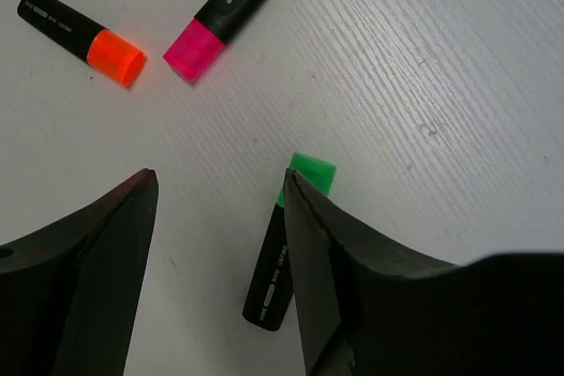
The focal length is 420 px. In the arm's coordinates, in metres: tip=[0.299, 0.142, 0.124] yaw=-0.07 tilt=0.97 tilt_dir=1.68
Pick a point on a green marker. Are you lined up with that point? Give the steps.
Green marker: at (269, 296)
Spot straight below the gripper: (272, 171)
Gap right in the picture ≈ 0.000 m
Gap up in the picture ≈ -0.072 m
Picture right, in the arm's axes = (cos(yaw), sin(yaw)) = (cos(-0.07), sin(-0.07)) = (0.998, -0.070)
Picture up, in the arm's axes = (-sin(yaw), cos(yaw)) = (0.070, 0.998)
Move = gap right * picture right + gap up * picture up = 0.000 * (0.998, -0.070) + (-0.072) * (0.070, 0.998) = (-0.005, -0.072) m
Goal = tip + move = (0.299, 0.142) + (-0.005, -0.072) = (0.294, 0.070) m
Distance to move = sqrt((-0.005)^2 + (-0.072)^2) = 0.072 m
Lined up (within 0.02 m)? 0.072 >= 0.02, so no
